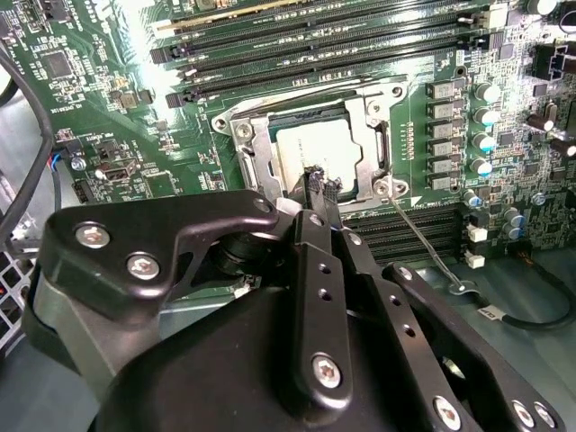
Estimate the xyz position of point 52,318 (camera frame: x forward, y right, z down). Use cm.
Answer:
(7.3, -4.8, 2.2)

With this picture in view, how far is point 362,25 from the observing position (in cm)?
16.6

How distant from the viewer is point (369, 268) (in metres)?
0.115

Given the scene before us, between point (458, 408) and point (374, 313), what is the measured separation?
0.093 feet

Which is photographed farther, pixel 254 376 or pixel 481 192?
pixel 481 192

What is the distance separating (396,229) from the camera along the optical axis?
223mm

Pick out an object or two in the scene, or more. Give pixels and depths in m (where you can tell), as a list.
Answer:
- thin wire locking lever (427, 247)
- cpu cover (259, 161): 0.196 m

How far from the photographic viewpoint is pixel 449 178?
200 millimetres

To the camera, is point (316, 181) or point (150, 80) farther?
point (150, 80)

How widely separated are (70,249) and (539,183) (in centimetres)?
23.8

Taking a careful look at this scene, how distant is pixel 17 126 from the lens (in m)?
0.207

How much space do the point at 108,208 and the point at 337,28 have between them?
137mm

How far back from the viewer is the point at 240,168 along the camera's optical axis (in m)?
0.200

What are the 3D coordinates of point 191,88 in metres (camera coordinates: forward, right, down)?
(0.177, -0.047, -0.062)

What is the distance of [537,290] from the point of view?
0.207m

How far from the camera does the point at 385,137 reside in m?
0.189

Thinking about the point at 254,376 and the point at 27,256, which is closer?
the point at 254,376

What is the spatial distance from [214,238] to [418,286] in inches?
2.64
